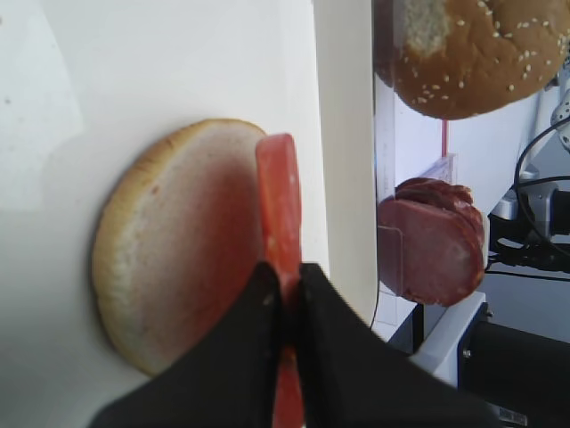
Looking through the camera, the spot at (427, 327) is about 38.8 cm away.
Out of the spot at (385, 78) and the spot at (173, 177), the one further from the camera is the spot at (385, 78).
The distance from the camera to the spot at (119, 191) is 12.3 cm.
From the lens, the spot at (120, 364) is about 13.5 cm away.
